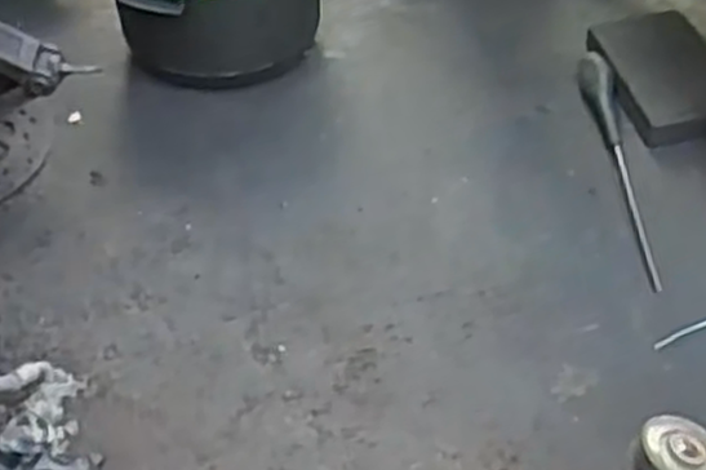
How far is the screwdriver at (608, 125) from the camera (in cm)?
100.9
